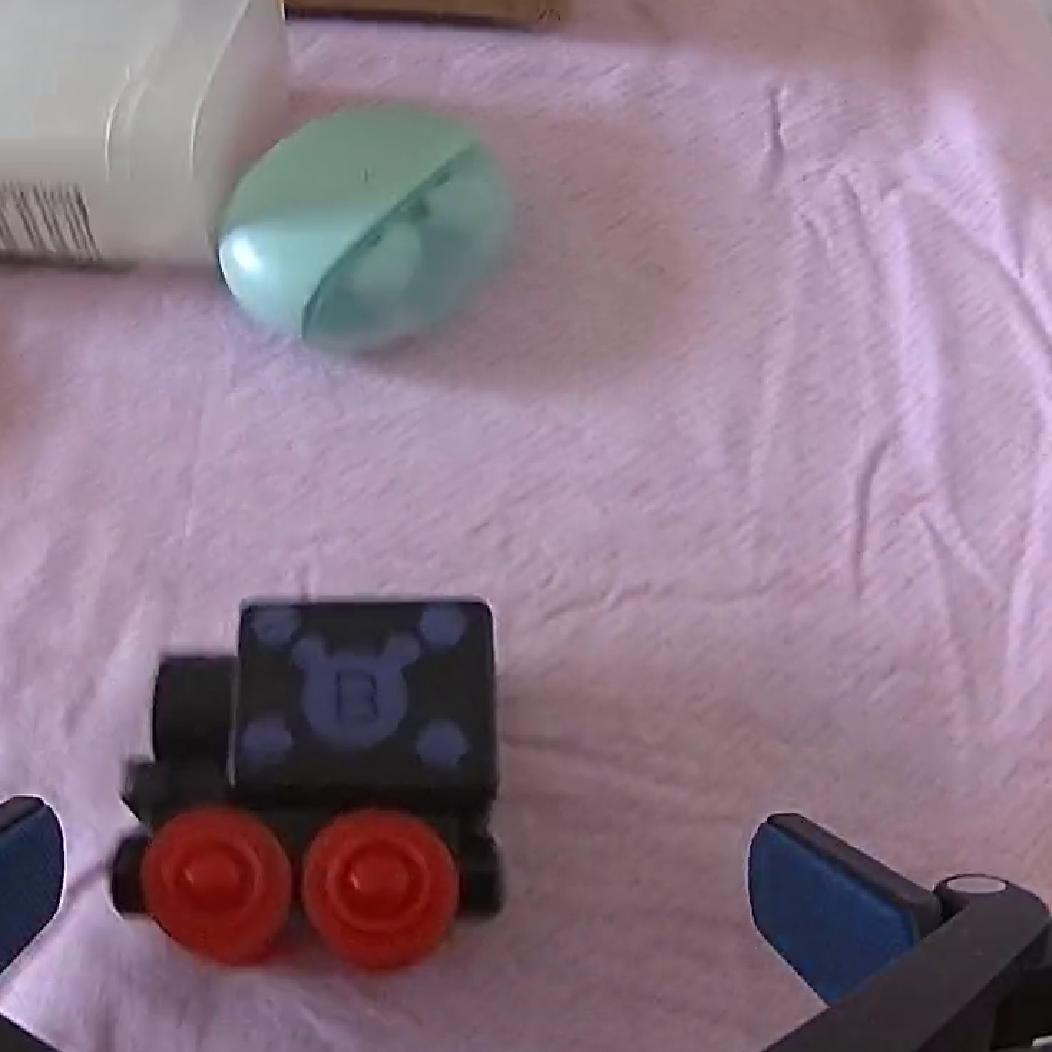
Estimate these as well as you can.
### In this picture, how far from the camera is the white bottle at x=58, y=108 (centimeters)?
17.4 centimeters

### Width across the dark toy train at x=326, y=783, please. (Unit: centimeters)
5.1 centimeters

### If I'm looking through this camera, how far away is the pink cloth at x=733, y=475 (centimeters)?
18.5 centimeters

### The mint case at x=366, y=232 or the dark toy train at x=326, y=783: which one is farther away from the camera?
the mint case

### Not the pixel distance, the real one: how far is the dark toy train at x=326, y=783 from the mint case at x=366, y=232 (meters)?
0.098 meters

